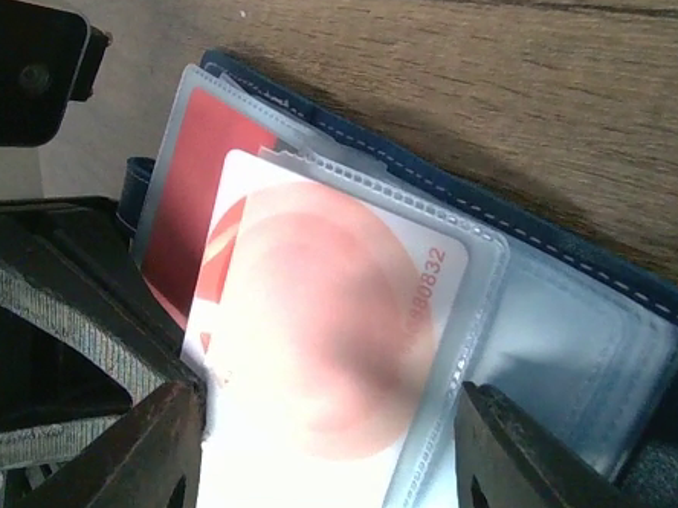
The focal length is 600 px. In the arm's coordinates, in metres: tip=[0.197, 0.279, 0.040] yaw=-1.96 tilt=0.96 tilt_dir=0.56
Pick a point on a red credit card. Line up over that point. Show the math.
Red credit card: pixel (216, 130)
Where the gripper would land: (386, 406)
Offset right in the image ≈ -0.054 m
Offset up in the image ≈ 0.056 m
Image right, in the arm's axes = (cos(yaw), sin(yaw)) = (cos(-1.96), sin(-1.96)) = (-0.379, -0.925)
Image up, in the arm's axes = (-sin(yaw), cos(yaw)) = (0.925, -0.379)
Move = offset right × image right + offset up × image up = -0.054 × (-0.379, -0.925) + 0.056 × (0.925, -0.379) = (0.072, 0.029) m
New position = tip + move = (0.197, 0.279) + (0.072, 0.029) = (0.269, 0.308) m
Distance to move = √(0.072² + 0.029²) = 0.078 m
Lined up to begin with (within 0.02 m)? 0.078 ≥ 0.02, so no
